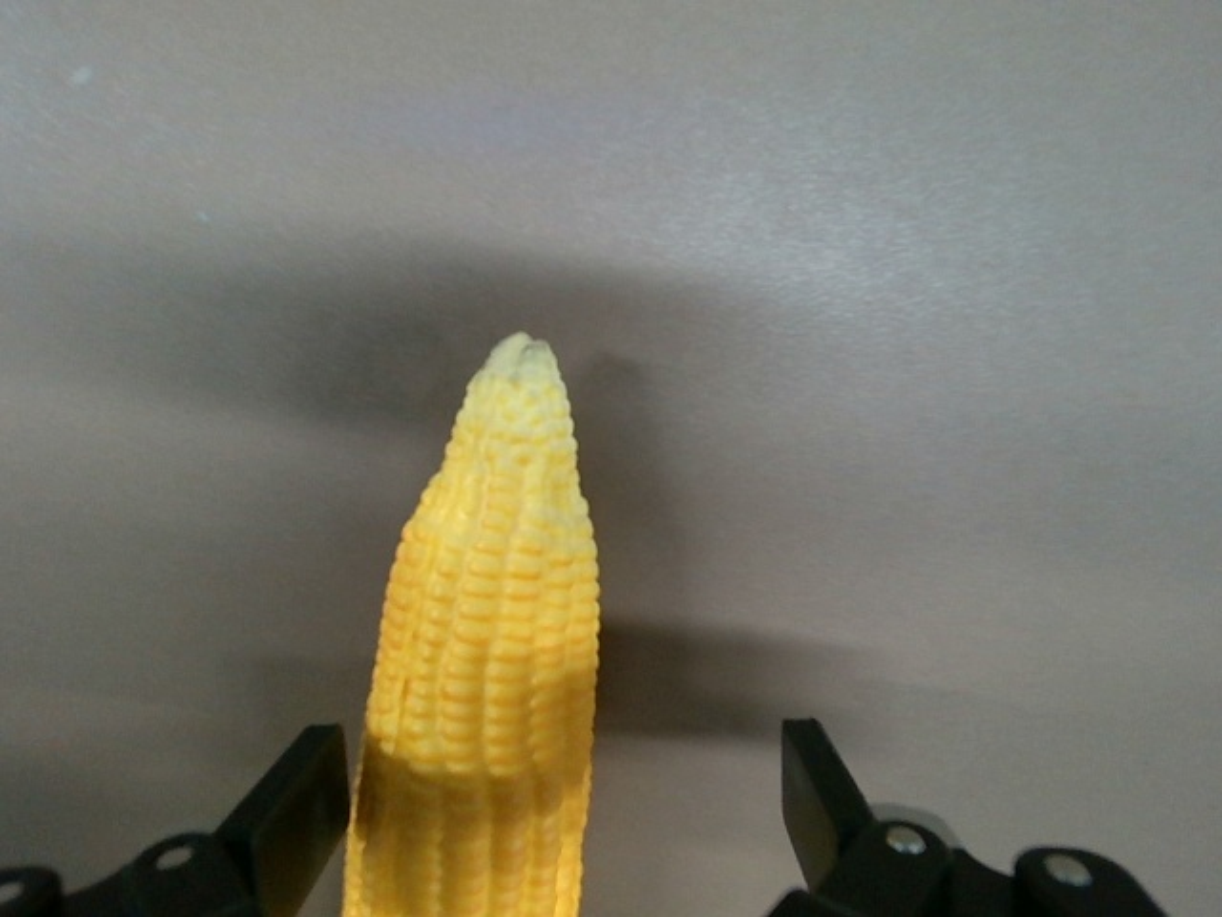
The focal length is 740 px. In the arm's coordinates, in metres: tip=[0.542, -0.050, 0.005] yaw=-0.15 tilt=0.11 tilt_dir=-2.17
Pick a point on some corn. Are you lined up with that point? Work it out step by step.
Corn: pixel (472, 782)
Spot straight below the gripper: (567, 730)
Offset right in the image ≈ -0.014 m
Offset up in the image ≈ 0.010 m, after correcting for the viewing angle (in raw pixels, the point is below the landing spot)
Image right, in the arm's axes = (cos(yaw), sin(yaw)) = (cos(-0.15), sin(-0.15)) = (0.989, -0.149)
Image up, in the arm's axes = (-sin(yaw), cos(yaw)) = (0.149, 0.989)
Move = offset right × image right + offset up × image up = -0.014 × (0.989, -0.149) + 0.010 × (0.149, 0.989) = (-0.012, 0.012) m
Target = tip + move = (0.542, -0.050) + (-0.012, 0.012) = (0.530, -0.038) m
Length of the move = √((-0.012)² + 0.012²) = 0.017 m
Lined up (within 0.02 m)? 0.017 < 0.02, so yes
